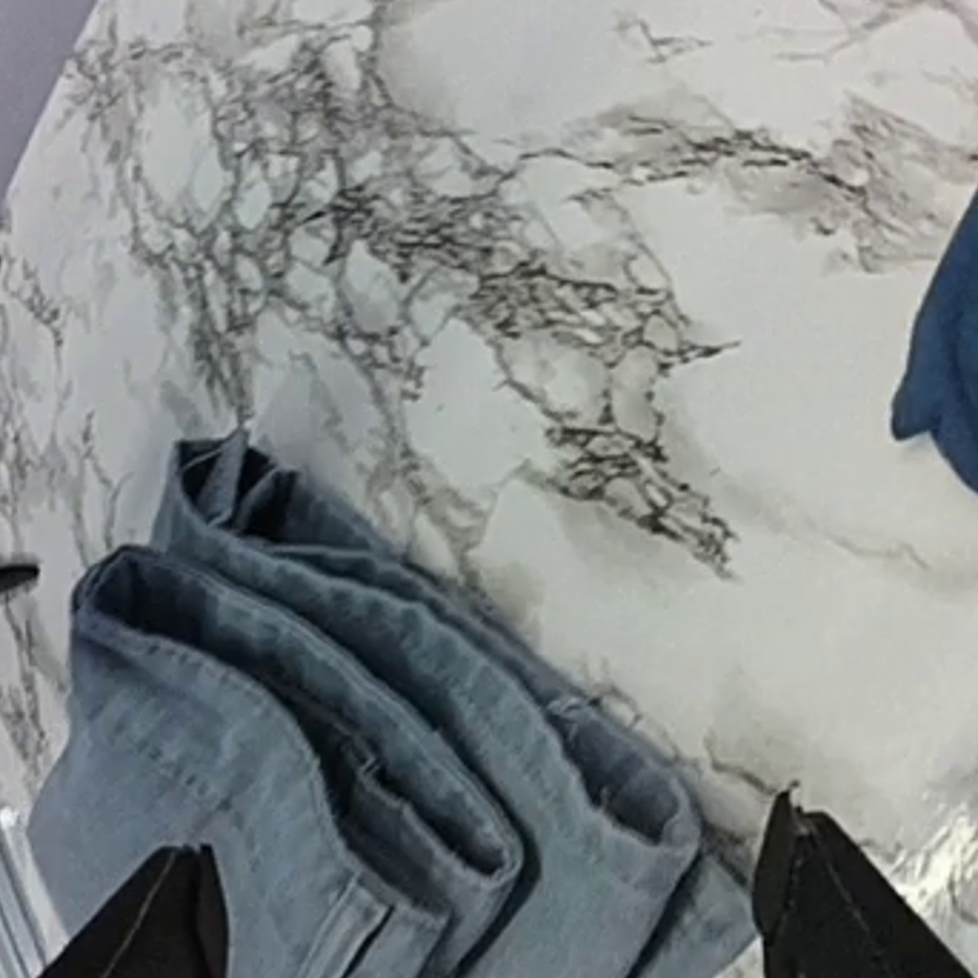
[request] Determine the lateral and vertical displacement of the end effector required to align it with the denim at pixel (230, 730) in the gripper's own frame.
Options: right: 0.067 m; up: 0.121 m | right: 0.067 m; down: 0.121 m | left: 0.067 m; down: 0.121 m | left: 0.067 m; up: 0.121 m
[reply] left: 0.067 m; down: 0.121 m
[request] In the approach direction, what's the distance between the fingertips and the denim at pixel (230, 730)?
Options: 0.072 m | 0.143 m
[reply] 0.143 m
